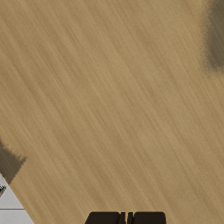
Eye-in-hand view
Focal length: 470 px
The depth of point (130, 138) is 7.2 inches.
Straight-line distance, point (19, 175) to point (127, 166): 1.7 inches.
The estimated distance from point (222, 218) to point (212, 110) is 1.8 inches.
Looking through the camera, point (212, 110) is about 7.0 inches away.
